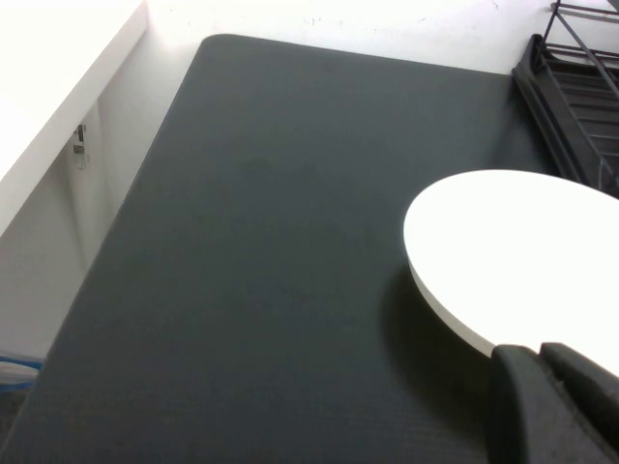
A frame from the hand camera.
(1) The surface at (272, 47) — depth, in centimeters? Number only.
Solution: 63.6
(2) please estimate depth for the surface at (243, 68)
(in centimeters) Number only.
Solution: 58.9
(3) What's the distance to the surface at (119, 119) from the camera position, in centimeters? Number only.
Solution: 69.3
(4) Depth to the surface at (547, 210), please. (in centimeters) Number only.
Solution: 39.5
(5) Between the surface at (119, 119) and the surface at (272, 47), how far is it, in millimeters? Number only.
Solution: 203
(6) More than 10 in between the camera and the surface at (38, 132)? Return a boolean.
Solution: true
